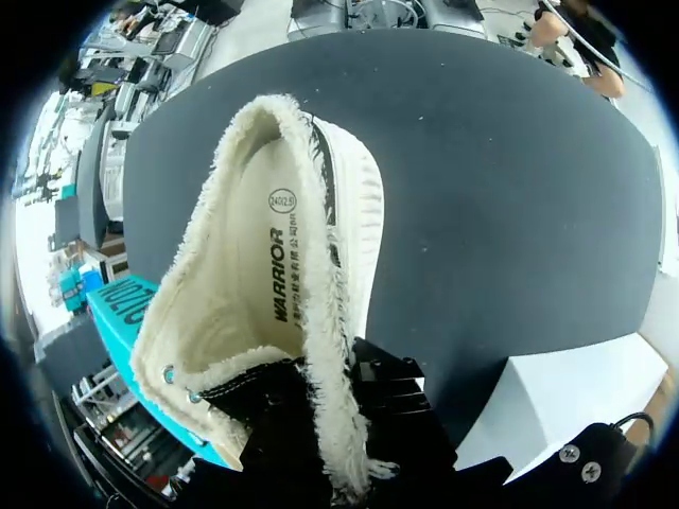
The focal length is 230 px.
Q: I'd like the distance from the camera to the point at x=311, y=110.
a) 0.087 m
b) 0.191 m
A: b) 0.191 m
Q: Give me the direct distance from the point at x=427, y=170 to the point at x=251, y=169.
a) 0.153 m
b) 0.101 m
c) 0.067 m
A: a) 0.153 m
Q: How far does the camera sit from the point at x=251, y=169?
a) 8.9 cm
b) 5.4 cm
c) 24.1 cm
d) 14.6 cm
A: a) 8.9 cm
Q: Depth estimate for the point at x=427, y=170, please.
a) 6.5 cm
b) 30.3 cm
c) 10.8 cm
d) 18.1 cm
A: d) 18.1 cm
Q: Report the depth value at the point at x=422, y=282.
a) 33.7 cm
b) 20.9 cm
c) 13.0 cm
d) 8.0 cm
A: b) 20.9 cm
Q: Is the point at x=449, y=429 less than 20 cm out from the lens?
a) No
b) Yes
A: a) No
